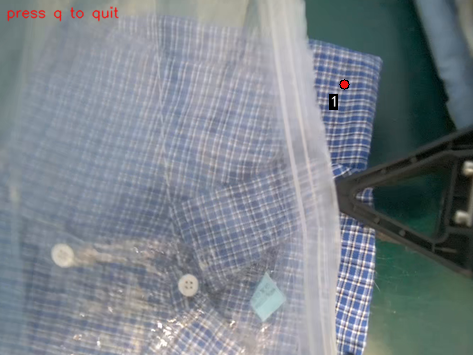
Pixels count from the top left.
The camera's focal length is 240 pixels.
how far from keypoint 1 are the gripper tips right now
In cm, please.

16.4 cm

